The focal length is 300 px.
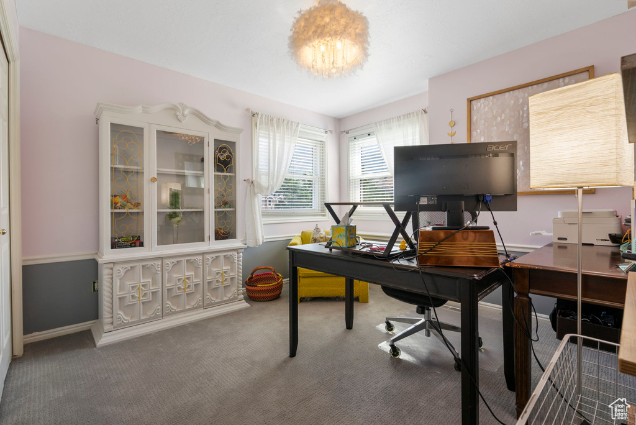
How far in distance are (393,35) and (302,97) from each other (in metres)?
1.61

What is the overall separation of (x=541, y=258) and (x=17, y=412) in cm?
294

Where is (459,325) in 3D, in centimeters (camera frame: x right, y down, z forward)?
(124, 99, 263)

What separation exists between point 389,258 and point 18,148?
2.71 meters

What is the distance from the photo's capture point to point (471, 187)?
1.45 metres

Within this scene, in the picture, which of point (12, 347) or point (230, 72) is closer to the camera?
point (12, 347)

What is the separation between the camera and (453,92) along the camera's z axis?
127 inches

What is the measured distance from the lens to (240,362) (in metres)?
2.09

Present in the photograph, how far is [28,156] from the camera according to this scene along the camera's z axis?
2393 mm

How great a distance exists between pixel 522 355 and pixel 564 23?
2.60 metres

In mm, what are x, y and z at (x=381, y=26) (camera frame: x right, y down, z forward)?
(505, -1491, 2393)

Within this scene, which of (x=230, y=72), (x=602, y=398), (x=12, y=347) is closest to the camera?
(x=602, y=398)

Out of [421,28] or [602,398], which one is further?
[421,28]

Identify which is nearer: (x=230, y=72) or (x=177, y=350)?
(x=177, y=350)

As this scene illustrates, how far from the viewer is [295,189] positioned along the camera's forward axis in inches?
170

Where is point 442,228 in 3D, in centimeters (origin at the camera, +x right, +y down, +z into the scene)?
(60, 8, 144)

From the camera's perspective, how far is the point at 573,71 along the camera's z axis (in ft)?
8.13

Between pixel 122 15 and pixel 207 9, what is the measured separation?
674 mm

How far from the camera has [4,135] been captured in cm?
193

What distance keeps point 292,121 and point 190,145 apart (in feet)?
5.06

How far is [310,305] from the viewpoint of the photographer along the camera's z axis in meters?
3.26

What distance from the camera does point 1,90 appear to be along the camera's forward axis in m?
1.83

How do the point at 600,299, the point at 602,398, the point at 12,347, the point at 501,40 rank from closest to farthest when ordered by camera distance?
the point at 600,299
the point at 602,398
the point at 12,347
the point at 501,40
